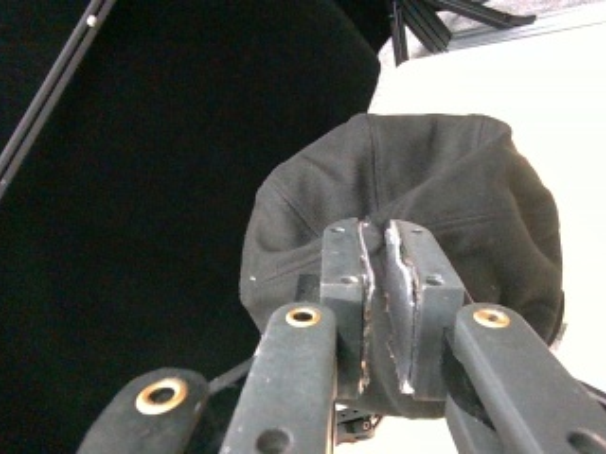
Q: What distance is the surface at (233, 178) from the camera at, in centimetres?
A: 130.7 centimetres, roughly.
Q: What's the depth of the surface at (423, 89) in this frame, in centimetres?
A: 62.3 centimetres from the camera.
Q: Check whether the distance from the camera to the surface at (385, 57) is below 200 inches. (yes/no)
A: Yes
